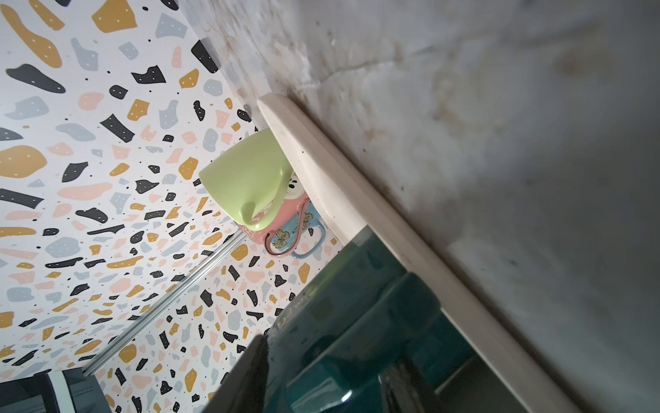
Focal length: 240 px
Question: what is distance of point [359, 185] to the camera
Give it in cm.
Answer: 11.2

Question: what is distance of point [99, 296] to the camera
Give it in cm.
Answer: 65.9

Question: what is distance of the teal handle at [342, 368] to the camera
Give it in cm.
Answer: 7.9

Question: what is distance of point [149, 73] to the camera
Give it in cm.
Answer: 38.8

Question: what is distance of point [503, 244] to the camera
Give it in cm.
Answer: 6.5

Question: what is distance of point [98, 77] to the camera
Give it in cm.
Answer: 35.0

